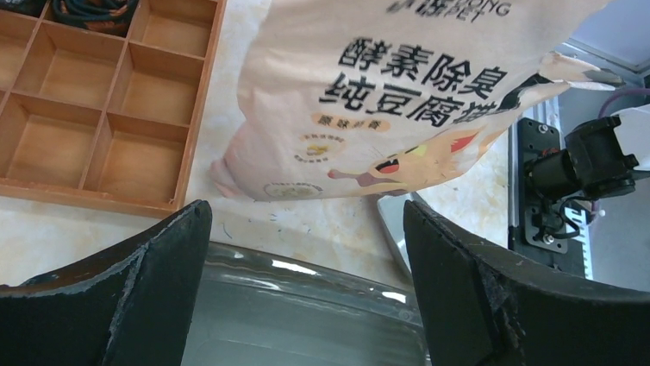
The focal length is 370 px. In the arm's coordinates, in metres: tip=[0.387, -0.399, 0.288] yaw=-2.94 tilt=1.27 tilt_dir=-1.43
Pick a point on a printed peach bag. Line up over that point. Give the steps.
Printed peach bag: at (405, 41)
Spot straight below the gripper: (263, 267)
Error right in the picture ~ 0.042 m
Error up in the picture ~ 0.074 m
Picture right, in the arm's axes = (cos(yaw), sin(yaw)) = (cos(-2.94), sin(-2.94)) = (-0.980, -0.200)
Picture up, in the arm's axes = (-sin(yaw), cos(yaw)) = (0.200, -0.980)
Move = error right * picture right + error up * picture up = 0.042 * (-0.980, -0.200) + 0.074 * (0.200, -0.980) = (-0.026, -0.081) m
Target = tip + move = (0.387, -0.399) + (-0.026, -0.081) = (0.361, -0.480) m
Distance to move = sqrt((-0.026)**2 + (-0.081)**2) = 0.085 m
Already lined up (within 0.02 m)? 0.085 >= 0.02, so no
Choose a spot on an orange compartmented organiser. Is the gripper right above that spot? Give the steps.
Orange compartmented organiser: at (80, 141)
Spot straight below the gripper: (263, 267)
Error right in the picture ~ -0.194 m
Error up in the picture ~ 0.131 m
Picture right, in the arm's axes = (cos(yaw), sin(yaw)) = (cos(-2.94), sin(-2.94)) = (-0.980, -0.200)
Picture up, in the arm's axes = (-sin(yaw), cos(yaw)) = (0.200, -0.980)
Move = error right * picture right + error up * picture up = -0.194 * (-0.980, -0.200) + 0.131 * (0.200, -0.980) = (0.216, -0.090) m
Target = tip + move = (0.387, -0.399) + (0.216, -0.090) = (0.603, -0.489) m
Distance to move = sqrt(0.216**2 + (-0.090)**2) = 0.234 m
Lined up (within 0.02 m)? 0.234 >= 0.02, so no
